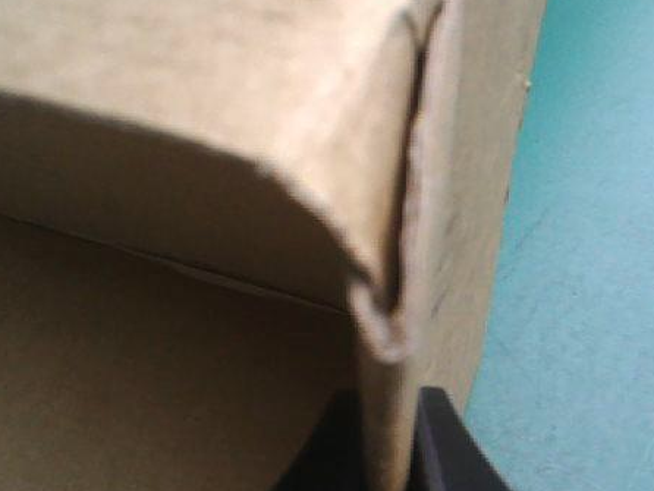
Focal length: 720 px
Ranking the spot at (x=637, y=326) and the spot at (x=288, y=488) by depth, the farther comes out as the spot at (x=637, y=326).
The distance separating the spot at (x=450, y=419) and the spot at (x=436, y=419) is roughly 0.2 cm.
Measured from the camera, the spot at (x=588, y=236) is 26.7 cm away.
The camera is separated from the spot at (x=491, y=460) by 22.3 cm.
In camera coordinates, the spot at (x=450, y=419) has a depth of 10.5 cm.
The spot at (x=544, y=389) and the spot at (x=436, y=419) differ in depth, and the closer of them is the spot at (x=436, y=419).
